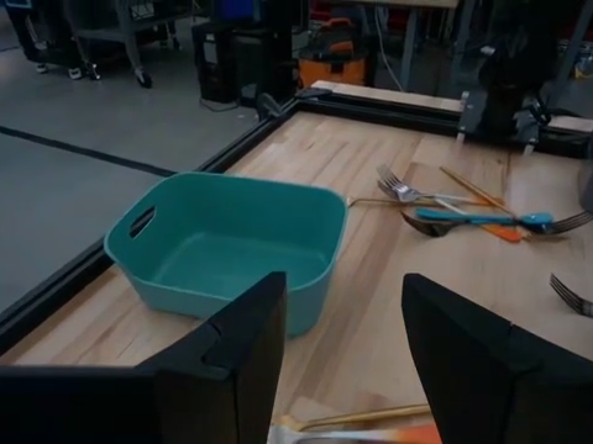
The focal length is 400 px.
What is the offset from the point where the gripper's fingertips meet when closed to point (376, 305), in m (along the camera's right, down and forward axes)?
(0.063, 0.061, 0.278)

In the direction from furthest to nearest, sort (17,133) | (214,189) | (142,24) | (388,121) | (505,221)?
(142,24), (17,133), (388,121), (505,221), (214,189)

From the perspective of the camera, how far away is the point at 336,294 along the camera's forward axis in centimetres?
40.0

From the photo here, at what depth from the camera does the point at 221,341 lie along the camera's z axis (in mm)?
68

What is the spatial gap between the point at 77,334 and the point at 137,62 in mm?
3707

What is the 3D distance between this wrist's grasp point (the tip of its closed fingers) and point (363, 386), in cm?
24.1

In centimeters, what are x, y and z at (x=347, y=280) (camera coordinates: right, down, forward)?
(5.4, 6.1, 41.4)

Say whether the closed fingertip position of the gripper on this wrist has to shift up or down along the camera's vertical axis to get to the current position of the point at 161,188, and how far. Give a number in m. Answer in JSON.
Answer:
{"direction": "up", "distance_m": 0.055}

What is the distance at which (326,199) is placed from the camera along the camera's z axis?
40.7 centimetres

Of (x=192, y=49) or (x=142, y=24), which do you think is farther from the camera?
(x=192, y=49)

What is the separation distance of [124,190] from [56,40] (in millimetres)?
2284

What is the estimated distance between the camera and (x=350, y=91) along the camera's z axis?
85.6cm

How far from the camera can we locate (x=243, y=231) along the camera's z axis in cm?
46.0

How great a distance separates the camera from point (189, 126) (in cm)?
288.9

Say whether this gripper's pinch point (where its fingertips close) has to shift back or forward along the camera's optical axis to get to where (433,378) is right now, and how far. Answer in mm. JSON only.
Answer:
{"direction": "back", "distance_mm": 24}

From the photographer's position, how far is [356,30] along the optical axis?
109.61 inches

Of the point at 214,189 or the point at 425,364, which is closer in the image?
the point at 425,364

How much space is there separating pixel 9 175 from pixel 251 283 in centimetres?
258.1

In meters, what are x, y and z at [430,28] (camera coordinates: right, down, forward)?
(1.250, -1.800, 3.666)

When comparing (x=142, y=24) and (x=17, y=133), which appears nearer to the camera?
(x=17, y=133)

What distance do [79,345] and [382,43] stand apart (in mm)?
3246

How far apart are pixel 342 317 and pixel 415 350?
290 millimetres

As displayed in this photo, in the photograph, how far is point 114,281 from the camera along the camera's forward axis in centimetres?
42.2

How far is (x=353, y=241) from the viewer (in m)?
0.467

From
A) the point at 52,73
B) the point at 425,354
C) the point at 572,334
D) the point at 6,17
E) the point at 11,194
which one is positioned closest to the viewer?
the point at 425,354

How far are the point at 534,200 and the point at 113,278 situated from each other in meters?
0.531

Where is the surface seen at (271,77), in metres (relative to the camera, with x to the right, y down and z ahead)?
(-0.185, -1.081, 2.997)
